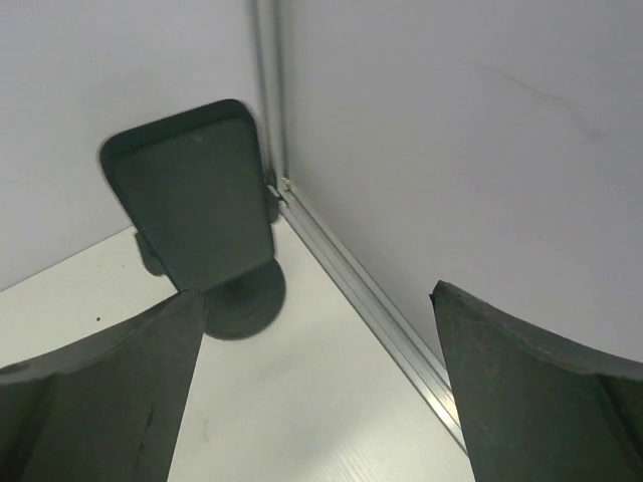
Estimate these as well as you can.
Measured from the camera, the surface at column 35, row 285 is forty-three centimetres away.
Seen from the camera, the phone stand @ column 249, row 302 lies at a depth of forty-three centimetres.
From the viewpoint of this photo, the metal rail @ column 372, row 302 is forty-four centimetres away.
